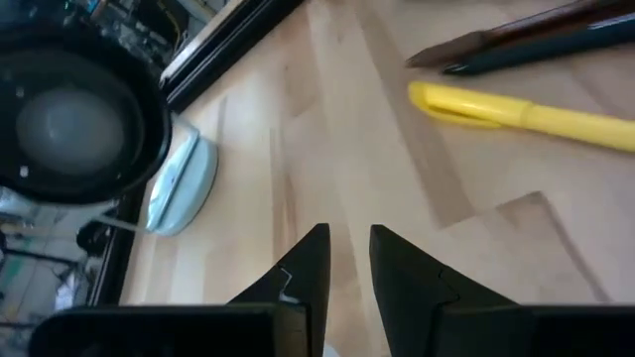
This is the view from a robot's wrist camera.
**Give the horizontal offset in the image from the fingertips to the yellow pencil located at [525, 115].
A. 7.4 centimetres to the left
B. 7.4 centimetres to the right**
B

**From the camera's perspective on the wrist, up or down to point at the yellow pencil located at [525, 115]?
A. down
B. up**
B

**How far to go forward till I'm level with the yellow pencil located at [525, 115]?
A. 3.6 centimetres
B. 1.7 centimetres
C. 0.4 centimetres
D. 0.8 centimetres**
A

